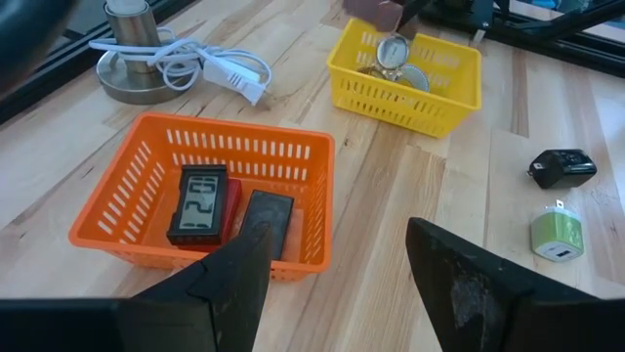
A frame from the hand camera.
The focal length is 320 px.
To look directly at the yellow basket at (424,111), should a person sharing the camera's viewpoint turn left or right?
Right
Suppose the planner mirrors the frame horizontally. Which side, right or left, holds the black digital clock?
Right
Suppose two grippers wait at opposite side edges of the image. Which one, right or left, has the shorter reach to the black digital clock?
Left
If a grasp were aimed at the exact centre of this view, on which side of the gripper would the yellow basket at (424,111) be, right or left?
Right
